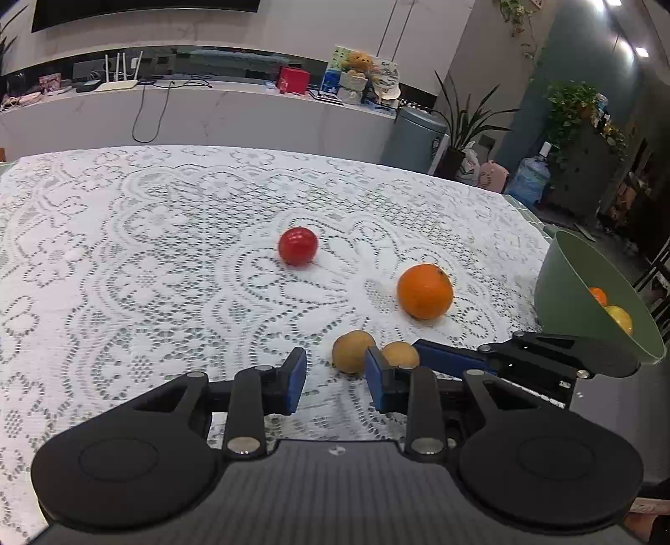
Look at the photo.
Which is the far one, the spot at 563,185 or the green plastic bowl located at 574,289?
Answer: The spot at 563,185 is more distant.
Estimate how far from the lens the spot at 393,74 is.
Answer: 146.5 centimeters from the camera.
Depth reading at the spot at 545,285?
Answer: About 26.4 centimeters.
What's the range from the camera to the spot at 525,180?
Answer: Roughly 200.7 centimeters from the viewpoint.
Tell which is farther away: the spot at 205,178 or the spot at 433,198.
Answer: The spot at 433,198 is deeper.
